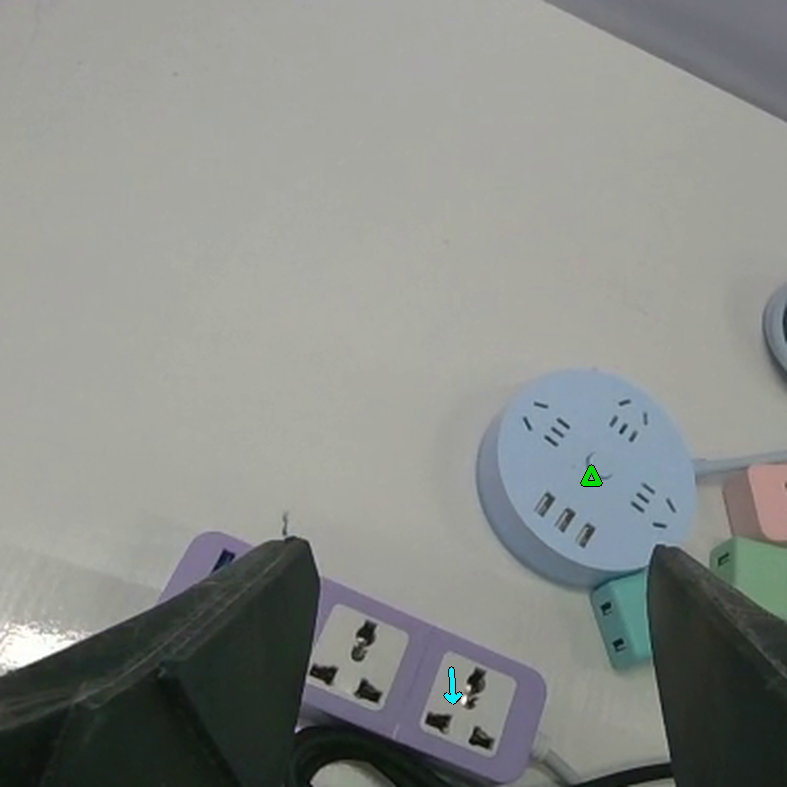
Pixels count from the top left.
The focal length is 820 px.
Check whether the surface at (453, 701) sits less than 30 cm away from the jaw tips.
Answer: Yes
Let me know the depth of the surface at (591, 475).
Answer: Looks like 39.7 cm.
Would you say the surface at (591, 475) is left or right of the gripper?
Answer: Right.
